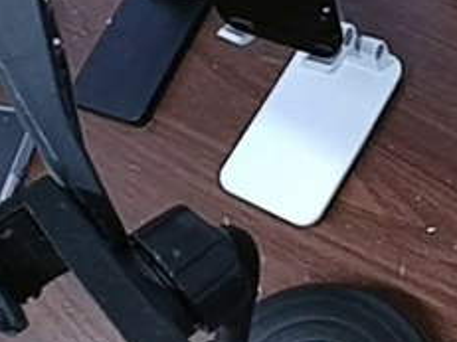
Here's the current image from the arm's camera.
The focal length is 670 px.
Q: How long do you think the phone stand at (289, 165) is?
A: I'd guess 110 mm.
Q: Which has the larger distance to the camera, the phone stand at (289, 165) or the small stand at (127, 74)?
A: The small stand, by depth.
